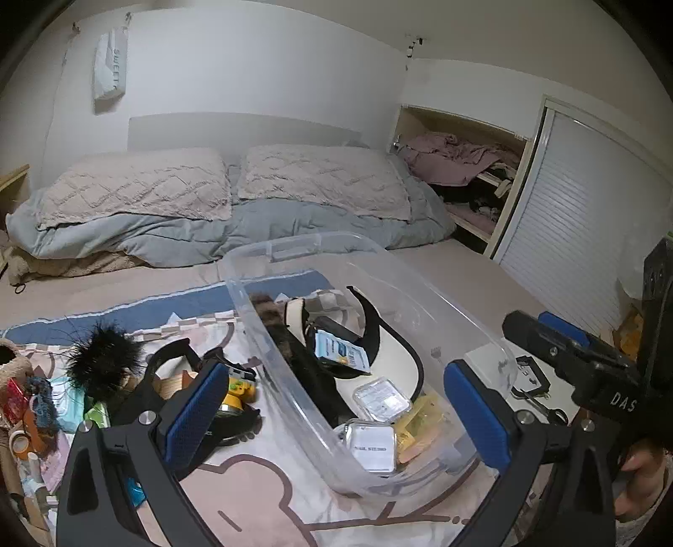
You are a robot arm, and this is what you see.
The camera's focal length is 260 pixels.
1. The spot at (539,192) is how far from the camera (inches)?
Around 29.7 inches
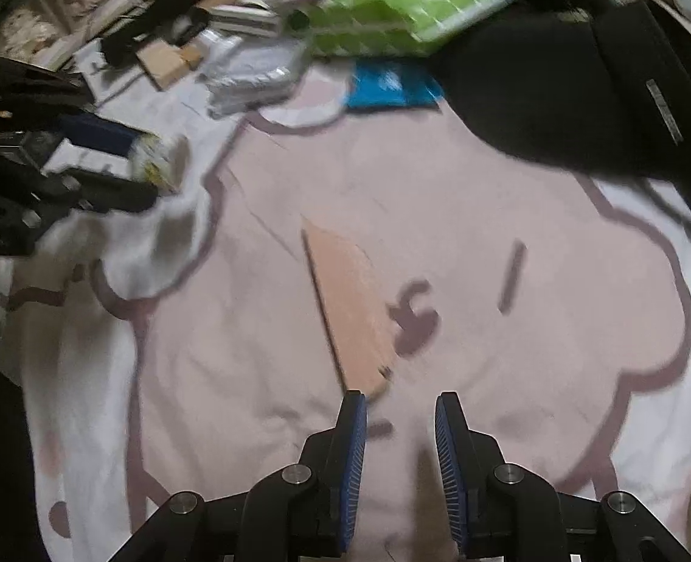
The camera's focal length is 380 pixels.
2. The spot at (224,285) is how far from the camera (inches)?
Around 7.4 inches
